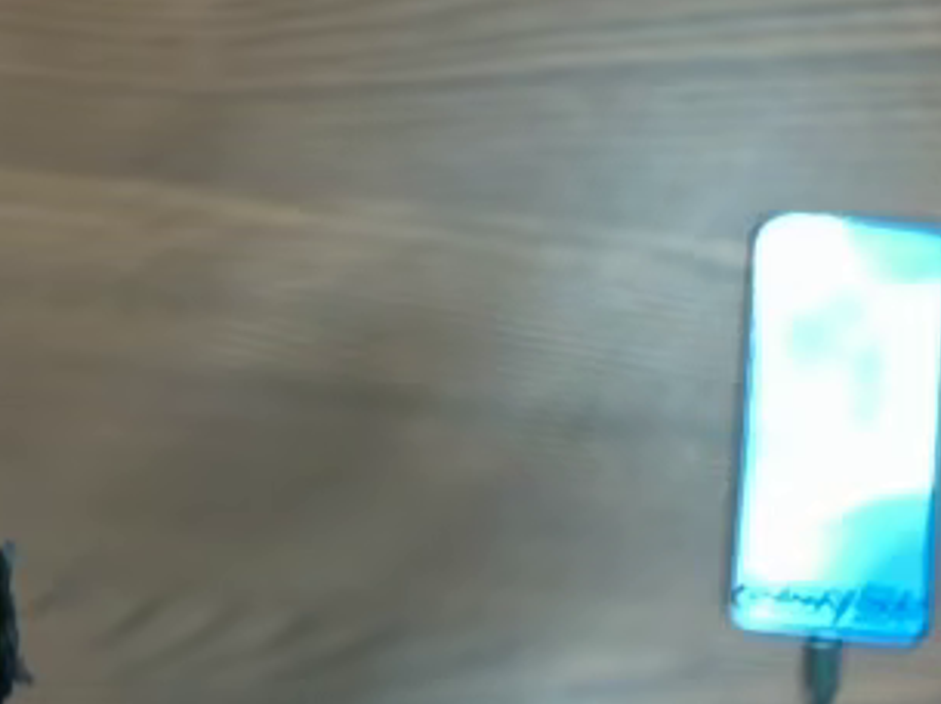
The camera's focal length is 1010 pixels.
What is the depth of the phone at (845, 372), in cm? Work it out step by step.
Actual span ≈ 16.2 cm
Edges: (827, 636), (857, 218)
Span in pixels = √((857 - 827)² + (636 - 218)²) = 419 px
Depth = focal length × actual span / span in pixels = 1010 × 16.2 / 419 = 39.1 cm
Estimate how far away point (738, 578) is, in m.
0.384
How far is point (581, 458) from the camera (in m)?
0.397
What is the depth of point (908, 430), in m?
0.386
